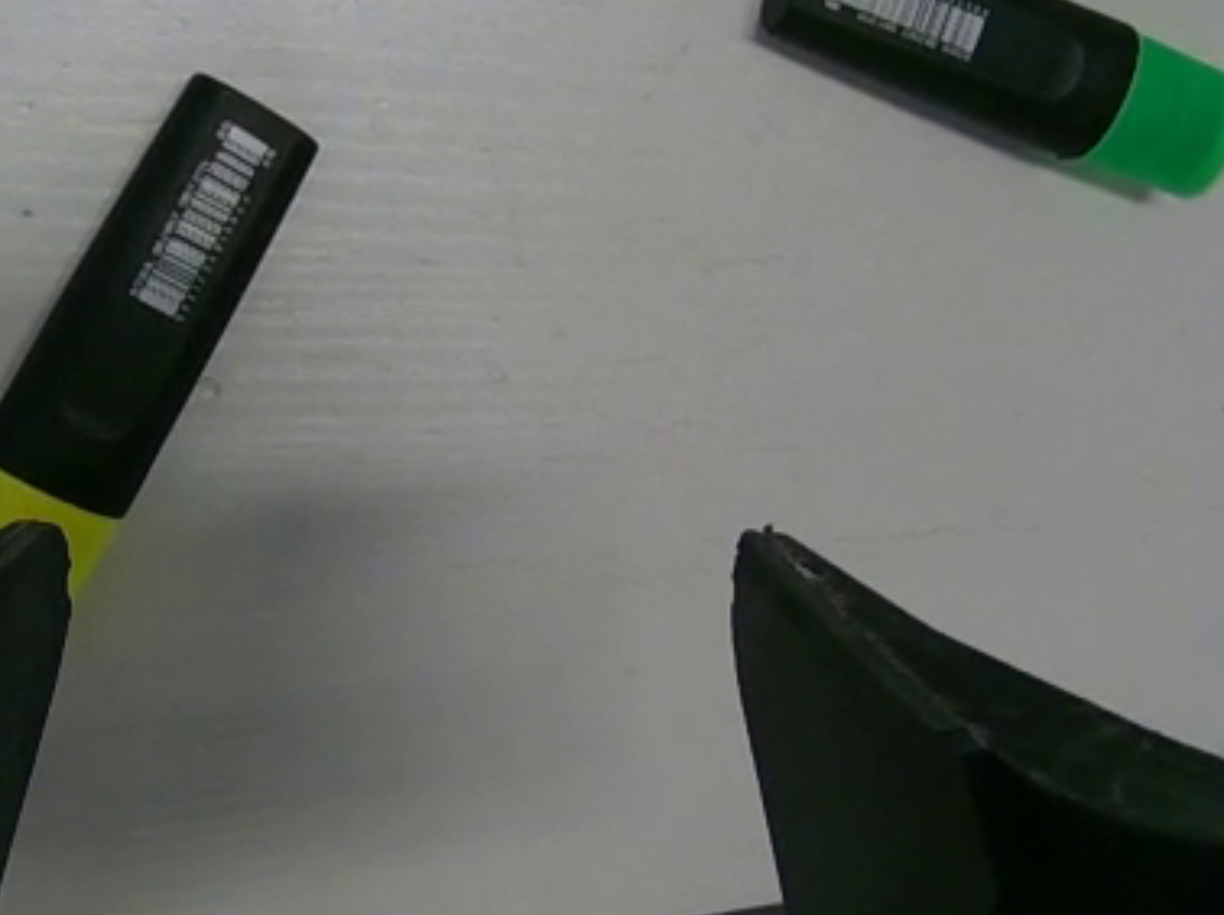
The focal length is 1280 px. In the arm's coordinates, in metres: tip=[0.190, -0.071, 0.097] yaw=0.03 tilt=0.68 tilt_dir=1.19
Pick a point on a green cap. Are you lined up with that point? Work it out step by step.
Green cap: at (1173, 137)
Going straight down, the gripper lands at: (266, 380)
Gap right in the picture: about 0.179 m
Gap up in the picture: about 0.041 m
Picture right, in the arm's axes = (cos(yaw), sin(yaw)) = (cos(0.03), sin(0.03)) = (1.000, 0.030)
Picture up, in the arm's axes = (-sin(yaw), cos(yaw)) = (-0.030, 1.000)
Move = gap right * picture right + gap up * picture up = 0.179 * (1.000, 0.030) + 0.041 * (-0.030, 1.000) = (0.178, 0.046) m
New position = tip + move = (0.190, -0.071) + (0.178, 0.046) = (0.368, -0.025) m
Distance to move = sqrt(0.178^2 + 0.046^2) = 0.184 m
Lined up (within 0.02 m)? 0.184 >= 0.02, so no
